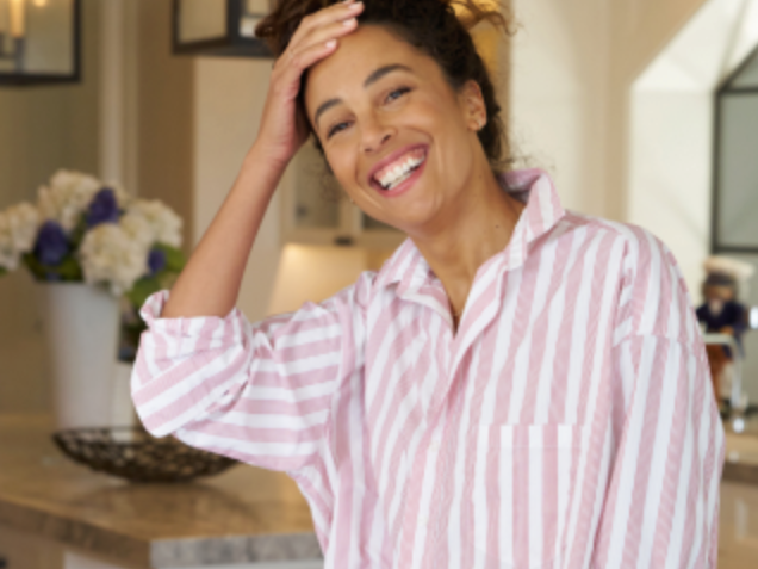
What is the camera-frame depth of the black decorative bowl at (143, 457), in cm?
348.8
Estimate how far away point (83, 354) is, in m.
3.920
